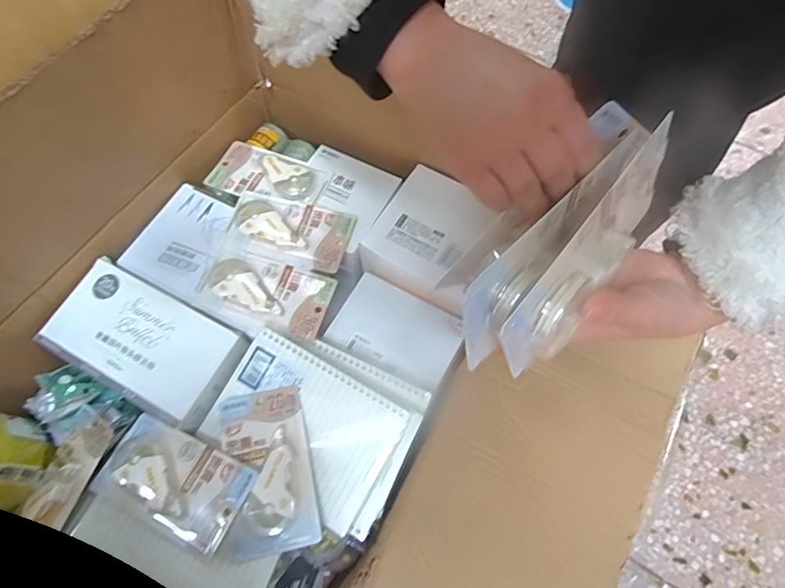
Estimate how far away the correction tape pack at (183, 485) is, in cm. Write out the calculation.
Edges: (114, 449), (235, 517)
Physical span: about 14.3 cm
Span in pixels = sqrt((235 - 114)^2 + (517 - 449)^2) = 139 px
Focal length: about 480 px
Depth = focal length * physical span / span in pixels = 480 * 14.3 / 139 = 49.4 cm
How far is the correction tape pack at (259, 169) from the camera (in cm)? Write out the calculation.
Edges: (217, 163), (319, 195)
Physical span: about 15.1 cm
Span in pixels = sqrt((319 - 217)^2 + (195 - 163)^2) = 107 px
Depth = focal length * physical span / span in pixels = 480 * 15.1 / 107 = 67.7 cm
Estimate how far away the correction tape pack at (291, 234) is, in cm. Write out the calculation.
Edges: (233, 214), (347, 247)
Physical span: about 15.5 cm
Span in pixels = sqrt((347 - 233)^2 + (247 - 214)^2) = 119 px
Depth = focal length * physical span / span in pixels = 480 * 15.5 / 119 = 62.5 cm
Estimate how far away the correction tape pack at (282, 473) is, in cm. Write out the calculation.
Edges: (250, 392), (273, 554)
Physical span: about 17.1 cm
Span in pixels = sqrt((273 - 250)^2 + (554 - 392)^2) = 164 px
Depth = focal length * physical span / span in pixels = 480 * 17.1 / 164 = 50.0 cm
